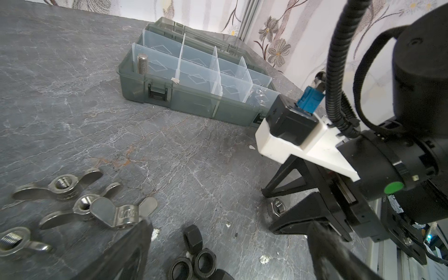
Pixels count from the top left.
L/R offset to the silver screw located at (x=142, y=57) from the tips in cm? Reply in plain English. 13 centimetres left to line up with the silver screw located at (x=142, y=57).
how much further does the gripper need to advance to be level with the silver screw located at (x=142, y=57)
[cm] Reply in plain English. Around 20 centimetres forward.
Identify whether the end effector should move up or down in the wrist image to point at the silver screw located at (x=142, y=57). Reply in plain English. Move the hand up.
